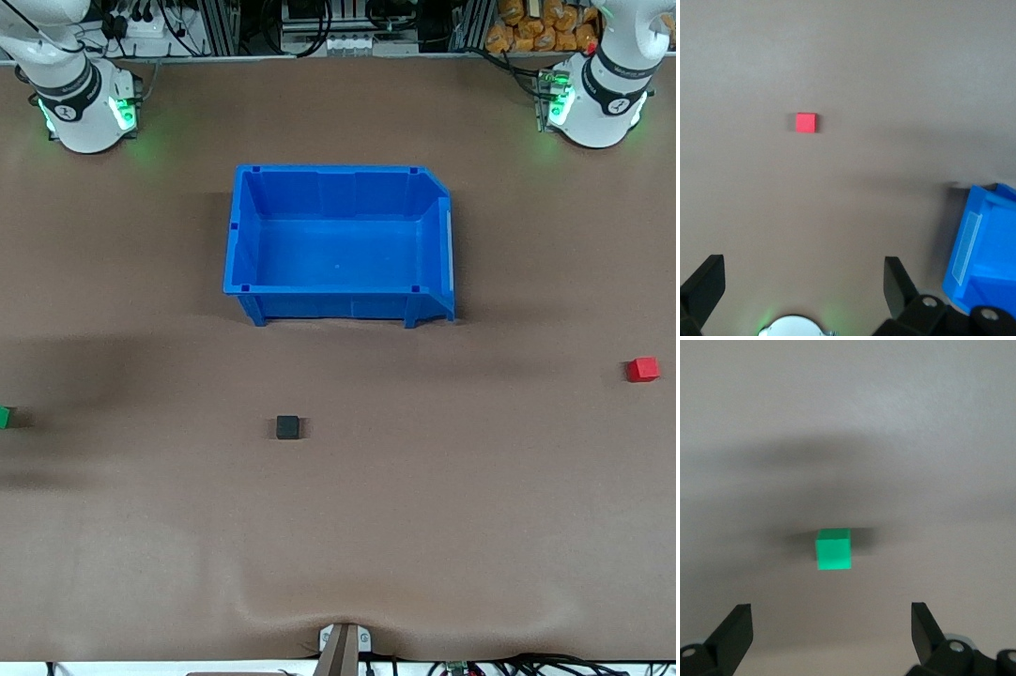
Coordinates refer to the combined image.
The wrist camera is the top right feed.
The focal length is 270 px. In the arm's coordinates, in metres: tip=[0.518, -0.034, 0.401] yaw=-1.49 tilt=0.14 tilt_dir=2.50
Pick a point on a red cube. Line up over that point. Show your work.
Red cube: at (805, 122)
Where the gripper would land: (834, 165)
Offset right in the image ≈ -0.053 m
Offset up in the image ≈ 0.086 m
Image right, in the arm's axes = (cos(yaw), sin(yaw)) = (cos(-1.49), sin(-1.49)) = (0.081, -0.997)
Image up, in the arm's axes = (-sin(yaw), cos(yaw)) = (0.997, 0.081)
Move = offset right × image right + offset up × image up = -0.053 × (0.081, -0.997) + 0.086 × (0.997, 0.081) = (0.081, 0.060) m
Target = tip + move = (0.518, -0.034) + (0.081, 0.060) = (0.599, 0.026) m
Length of the move = √(0.081² + 0.060²) = 0.101 m
Already lined up (within 0.02 m)? 0.101 ≥ 0.02, so no
